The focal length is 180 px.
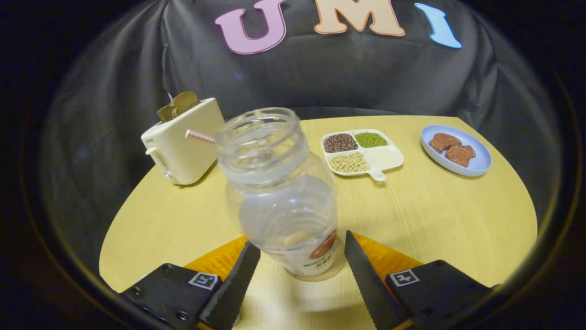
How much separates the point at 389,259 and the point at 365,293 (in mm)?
30

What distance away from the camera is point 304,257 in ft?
0.333

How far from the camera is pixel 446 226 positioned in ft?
0.550

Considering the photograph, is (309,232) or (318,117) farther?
(318,117)

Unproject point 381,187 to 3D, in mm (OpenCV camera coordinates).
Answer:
(143, 42, 259)

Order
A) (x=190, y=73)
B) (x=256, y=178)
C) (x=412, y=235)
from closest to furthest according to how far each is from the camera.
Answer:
(x=256, y=178), (x=412, y=235), (x=190, y=73)

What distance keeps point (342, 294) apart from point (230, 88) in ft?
2.812

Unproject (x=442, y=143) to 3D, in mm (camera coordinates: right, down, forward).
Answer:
(343, -60, 295)

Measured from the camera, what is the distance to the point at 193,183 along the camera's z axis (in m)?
0.368

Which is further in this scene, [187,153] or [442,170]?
[187,153]

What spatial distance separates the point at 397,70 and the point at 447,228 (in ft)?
2.013

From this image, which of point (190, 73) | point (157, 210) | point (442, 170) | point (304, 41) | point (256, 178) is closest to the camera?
point (256, 178)

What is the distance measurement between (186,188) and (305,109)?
55.6 centimetres

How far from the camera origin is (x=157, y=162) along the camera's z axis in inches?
12.25

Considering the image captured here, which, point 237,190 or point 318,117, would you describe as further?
point 318,117

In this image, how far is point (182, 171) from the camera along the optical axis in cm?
33.3

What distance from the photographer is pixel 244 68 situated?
0.622 metres

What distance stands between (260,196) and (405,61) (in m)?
0.711

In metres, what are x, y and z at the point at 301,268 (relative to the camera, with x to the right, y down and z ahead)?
(0.005, 0.101, 0.125)

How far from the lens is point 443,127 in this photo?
0.334m

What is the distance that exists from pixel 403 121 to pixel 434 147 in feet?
0.614

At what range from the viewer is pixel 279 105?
2.334 ft

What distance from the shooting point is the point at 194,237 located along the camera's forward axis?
0.239 m
